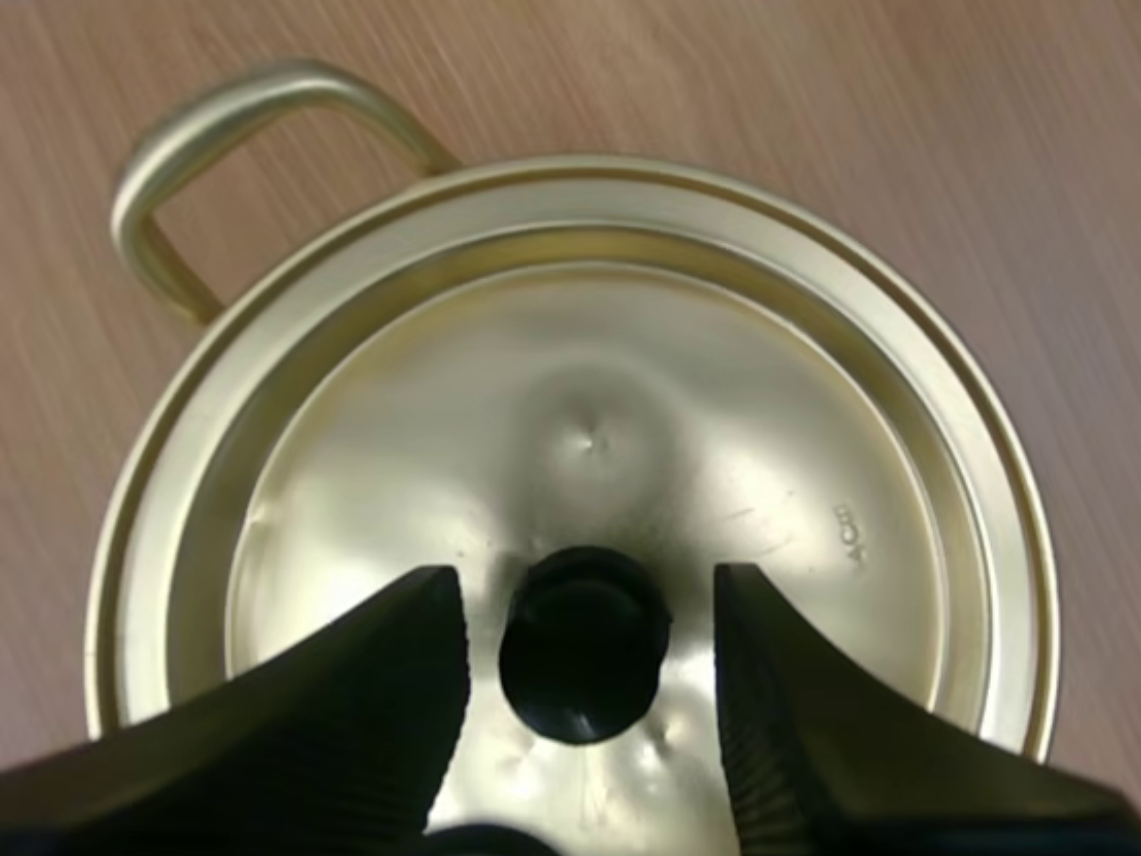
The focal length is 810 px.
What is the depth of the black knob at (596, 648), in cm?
12.7
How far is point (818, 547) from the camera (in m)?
0.151
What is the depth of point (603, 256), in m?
0.151
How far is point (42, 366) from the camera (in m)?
0.255
